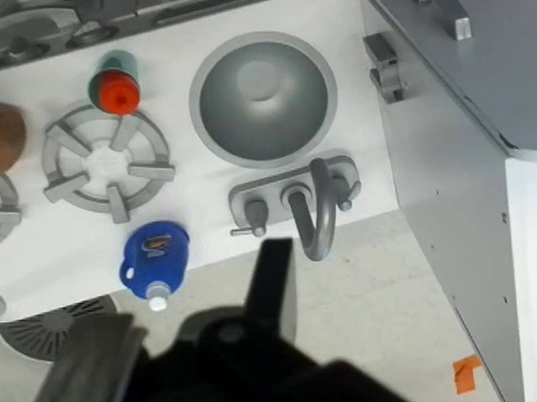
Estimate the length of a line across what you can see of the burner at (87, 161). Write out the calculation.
Physical size ≈ 13.6 cm
Edge pixels: (41, 154), (173, 174)
Size in pixels = √((173 − 41)² + (174 − 154)²) = 134 px
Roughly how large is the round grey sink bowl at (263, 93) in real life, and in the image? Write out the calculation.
Physical size ≈ 15.9 cm
Edge pixels: (191, 99), (335, 99)
Size in pixels = 335 − 191 = 144 px
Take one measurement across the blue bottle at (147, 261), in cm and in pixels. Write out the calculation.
Physical size ≈ 7.3 cm
Edge pixels: (124, 256), (185, 271)
Size in pixels = √((185 − 124)² + (271 − 256)²) = 63 px
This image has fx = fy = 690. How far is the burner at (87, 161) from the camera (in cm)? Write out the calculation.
Depth = focal length × physical size / size in pixels = 690 × 13.6 / 134 = 70.0 cm
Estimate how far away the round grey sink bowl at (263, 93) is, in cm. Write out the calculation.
Depth = focal length × physical size / size in pixels = 690 × 15.9 / 144 = 76.2 cm
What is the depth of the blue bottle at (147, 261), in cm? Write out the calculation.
Depth = focal length × physical size / size in pixels = 690 × 7.3 / 63 = 80.0 cm
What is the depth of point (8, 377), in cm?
143.3
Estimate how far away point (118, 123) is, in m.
0.731
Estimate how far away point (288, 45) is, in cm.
75.6
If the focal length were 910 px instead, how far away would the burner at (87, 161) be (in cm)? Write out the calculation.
Depth = focal length × physical size / size in pixels = 910 × 13.6 / 134 = 92.4 cm
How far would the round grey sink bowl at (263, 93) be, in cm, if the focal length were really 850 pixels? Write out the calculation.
Depth = focal length × physical size / size in pixels = 850 × 15.9 / 144 = 93.9 cm
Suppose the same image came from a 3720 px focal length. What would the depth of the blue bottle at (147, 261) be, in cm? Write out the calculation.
Depth = focal length × physical size / size in pixels = 3720 × 7.3 / 63 = 431.0 cm
